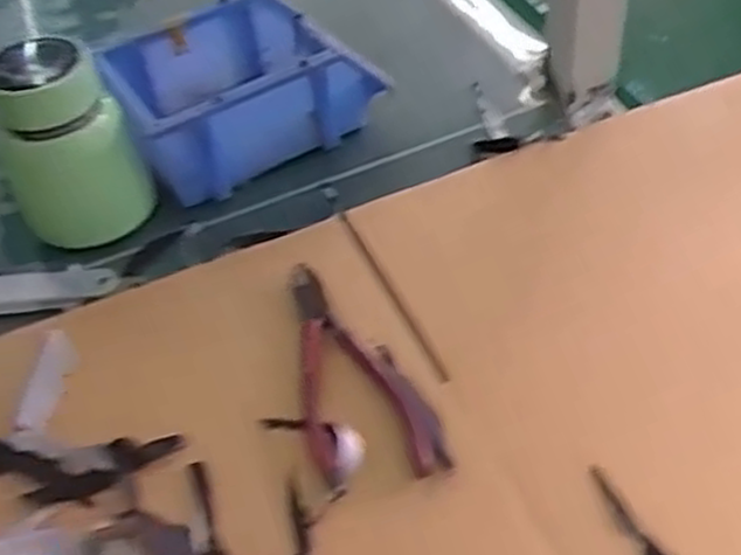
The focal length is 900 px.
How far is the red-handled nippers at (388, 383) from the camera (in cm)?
49.2
